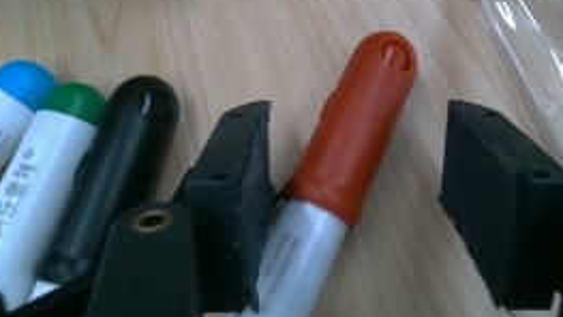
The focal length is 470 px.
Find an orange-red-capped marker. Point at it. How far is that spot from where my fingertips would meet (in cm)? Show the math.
Where the fingertips would meet: pixel (354, 132), depth: about 11.2 cm
Orange-red-capped marker: pixel (326, 189), depth: about 9.3 cm
Ahead = object depth - fingertip depth = 9.3 - 11.2 = -1.9 cm
Right of the fingertips: about -0.7 cm
Down from the fingertips: about 1.0 cm
Distance = sqrt(ahead^2 + right^2 + down^2) = sqrt((-1.9)^2 + (-0.7)^2 + 1.0^2) = 2.3 cm
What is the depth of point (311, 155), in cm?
9.5
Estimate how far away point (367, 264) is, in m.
0.102
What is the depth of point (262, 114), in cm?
8.6
